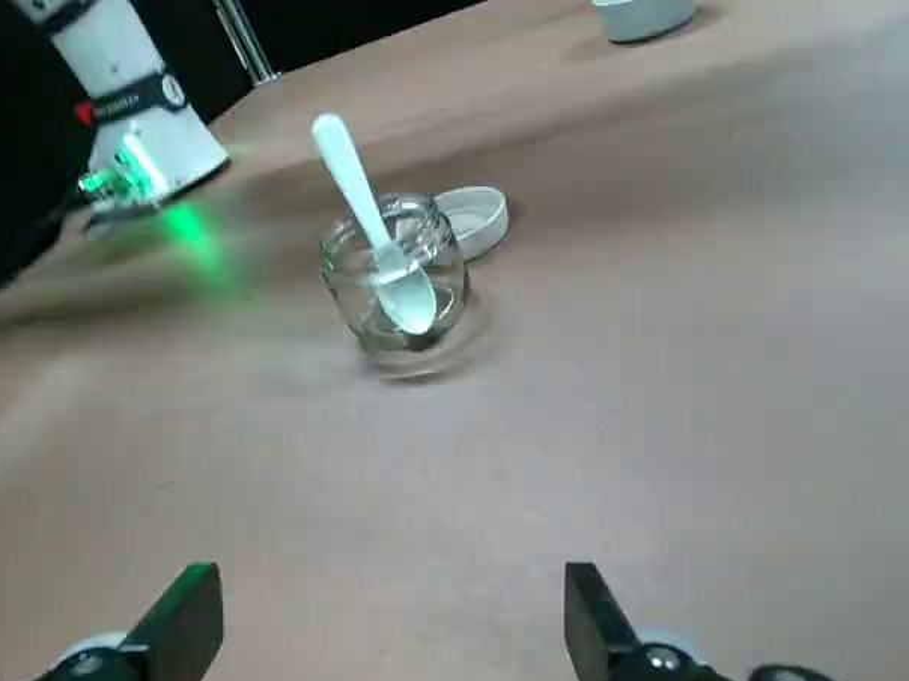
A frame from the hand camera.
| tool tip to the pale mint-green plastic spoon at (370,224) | 222 mm. |
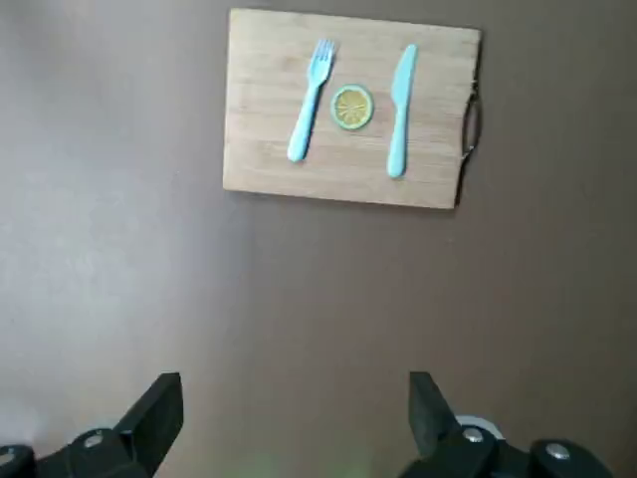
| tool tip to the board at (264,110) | 437 mm. |
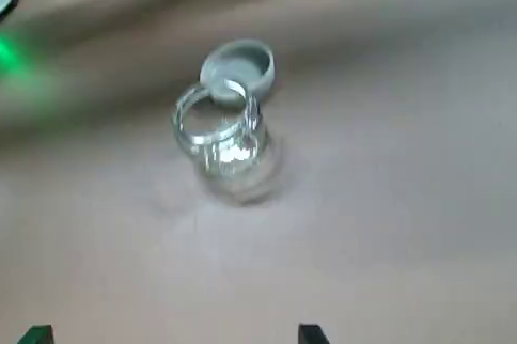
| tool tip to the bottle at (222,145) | 247 mm. |
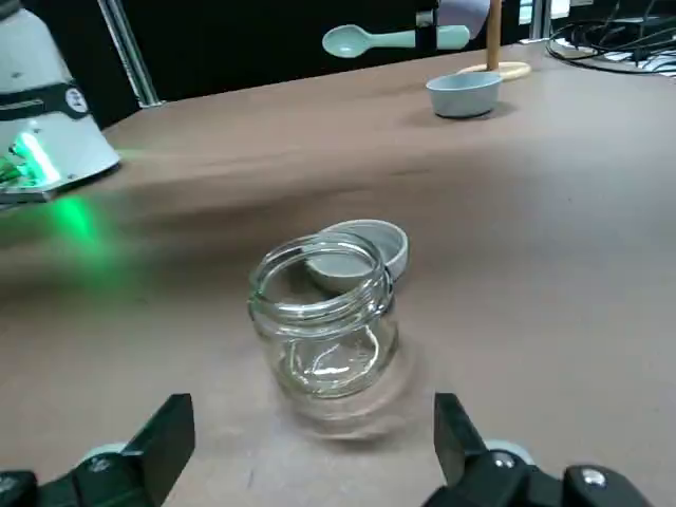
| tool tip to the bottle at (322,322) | 64 mm. |
